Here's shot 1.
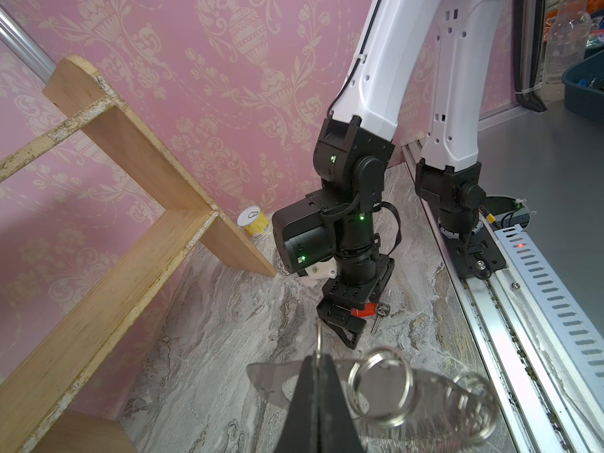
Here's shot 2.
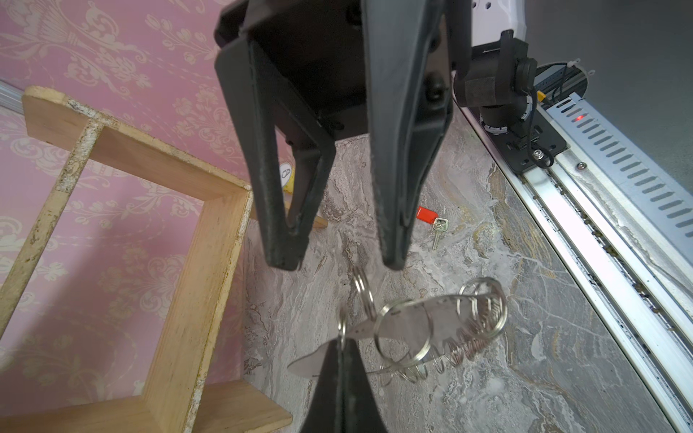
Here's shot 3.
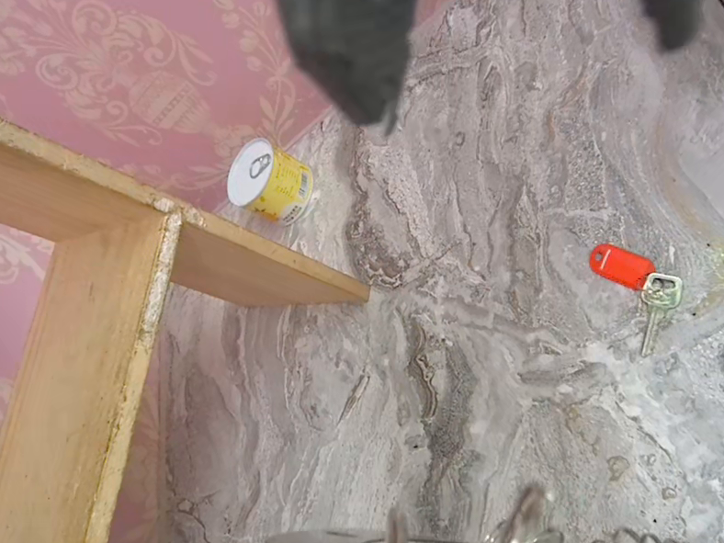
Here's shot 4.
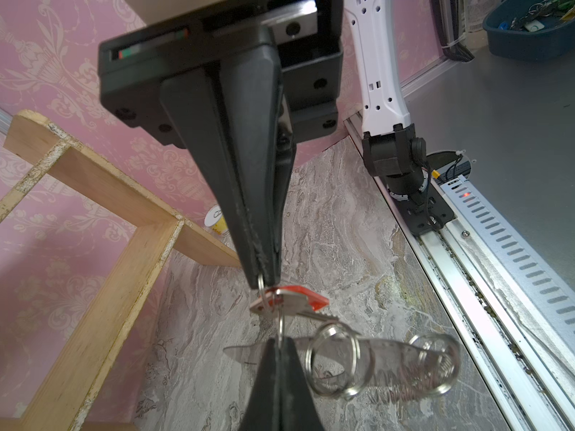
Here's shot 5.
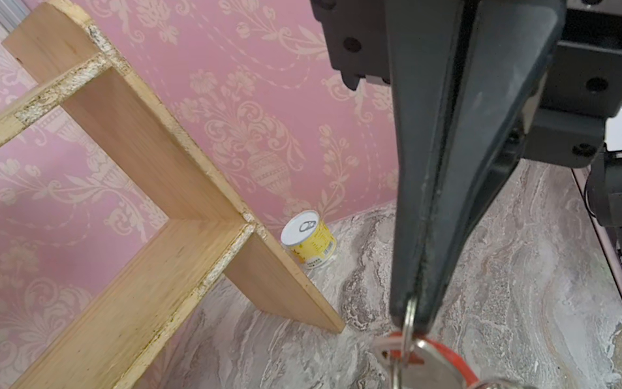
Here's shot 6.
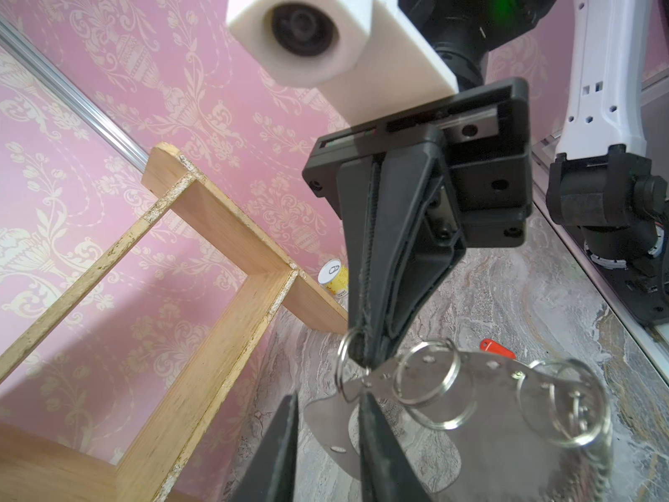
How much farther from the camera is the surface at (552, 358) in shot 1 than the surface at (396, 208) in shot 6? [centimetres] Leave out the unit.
17.6
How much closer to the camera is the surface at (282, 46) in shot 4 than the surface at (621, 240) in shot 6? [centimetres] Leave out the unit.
22.7
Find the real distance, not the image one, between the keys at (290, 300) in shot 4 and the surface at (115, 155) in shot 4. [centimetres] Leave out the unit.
81.4
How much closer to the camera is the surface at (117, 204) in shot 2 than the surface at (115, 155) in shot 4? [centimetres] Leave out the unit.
9.8
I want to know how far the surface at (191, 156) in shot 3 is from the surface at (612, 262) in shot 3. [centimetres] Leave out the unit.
58.6
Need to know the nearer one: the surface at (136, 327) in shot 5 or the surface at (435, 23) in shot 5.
surface at (435, 23) in shot 5
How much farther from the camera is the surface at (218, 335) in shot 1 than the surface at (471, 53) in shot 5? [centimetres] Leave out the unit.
48.3
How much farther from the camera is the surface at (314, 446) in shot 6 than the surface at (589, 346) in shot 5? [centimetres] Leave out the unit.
9.5
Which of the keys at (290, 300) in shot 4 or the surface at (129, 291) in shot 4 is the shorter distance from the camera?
keys at (290, 300) in shot 4
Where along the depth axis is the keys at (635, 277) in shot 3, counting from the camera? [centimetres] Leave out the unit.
41.7
